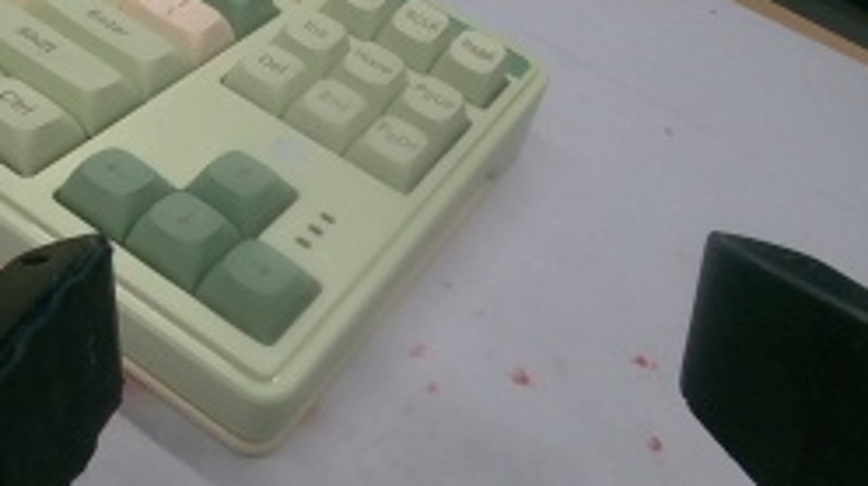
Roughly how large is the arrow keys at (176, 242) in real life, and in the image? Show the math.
Actual size ≈ 1.7 cm
Opposite edges: (155, 264), (212, 207)
Apparent size = √((212 - 155)² + (264 - 207)²) = 81 px
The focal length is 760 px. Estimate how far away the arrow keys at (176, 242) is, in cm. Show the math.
Depth = focal length · actual size / apparent size = 760 · 1.7 / 81 = 16.0 cm
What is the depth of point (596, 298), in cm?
21.9
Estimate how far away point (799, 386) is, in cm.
8.1
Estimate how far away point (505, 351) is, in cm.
19.6
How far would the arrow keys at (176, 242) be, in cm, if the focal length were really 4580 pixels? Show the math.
Depth = focal length · actual size / apparent size = 4580 · 1.7 / 81 = 96.1 cm
